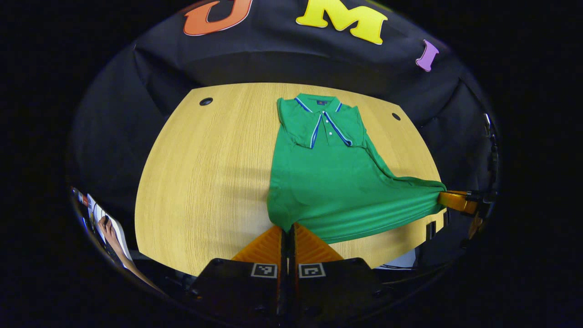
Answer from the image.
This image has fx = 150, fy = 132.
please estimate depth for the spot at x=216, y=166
31.4 centimetres
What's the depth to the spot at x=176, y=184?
28.0 centimetres
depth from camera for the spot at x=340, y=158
35.1 centimetres
